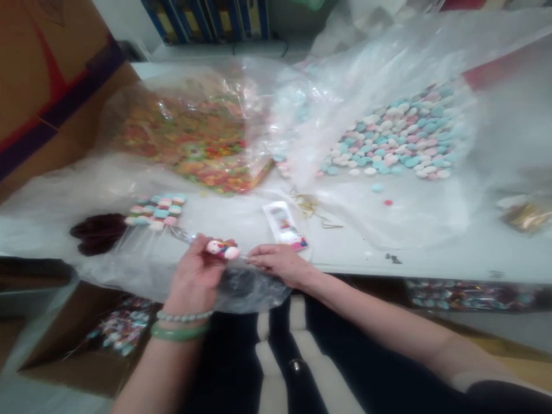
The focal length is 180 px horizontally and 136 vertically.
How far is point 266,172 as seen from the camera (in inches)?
19.36

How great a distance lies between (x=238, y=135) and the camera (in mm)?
545

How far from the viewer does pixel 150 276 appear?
1.081 feet

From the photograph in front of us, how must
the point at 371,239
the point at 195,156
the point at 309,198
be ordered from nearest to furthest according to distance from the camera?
1. the point at 371,239
2. the point at 309,198
3. the point at 195,156

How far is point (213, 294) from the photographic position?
10.98 inches

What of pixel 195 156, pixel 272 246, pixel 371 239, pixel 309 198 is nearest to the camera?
pixel 272 246

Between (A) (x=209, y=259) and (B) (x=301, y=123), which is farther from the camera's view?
(B) (x=301, y=123)

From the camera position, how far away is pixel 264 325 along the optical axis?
0.29 metres

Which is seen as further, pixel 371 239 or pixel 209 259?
pixel 371 239

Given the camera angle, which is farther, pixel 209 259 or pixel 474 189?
pixel 474 189

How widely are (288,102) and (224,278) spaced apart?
54.6 cm

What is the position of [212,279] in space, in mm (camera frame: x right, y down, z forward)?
(-99, 151, 284)

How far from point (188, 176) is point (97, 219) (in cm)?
24.7

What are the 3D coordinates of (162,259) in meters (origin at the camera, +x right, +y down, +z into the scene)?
(-0.241, 0.149, 0.386)

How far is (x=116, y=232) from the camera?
426 millimetres

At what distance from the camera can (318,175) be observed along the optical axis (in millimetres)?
474

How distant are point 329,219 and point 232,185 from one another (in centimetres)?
26.1

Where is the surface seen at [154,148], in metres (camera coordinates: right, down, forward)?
(-0.351, -0.222, 0.533)

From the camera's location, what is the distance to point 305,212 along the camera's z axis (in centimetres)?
43.1

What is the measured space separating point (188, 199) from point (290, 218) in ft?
0.89

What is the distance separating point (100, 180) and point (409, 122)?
78.8 cm

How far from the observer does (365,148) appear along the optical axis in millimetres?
513

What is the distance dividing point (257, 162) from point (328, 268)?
359mm
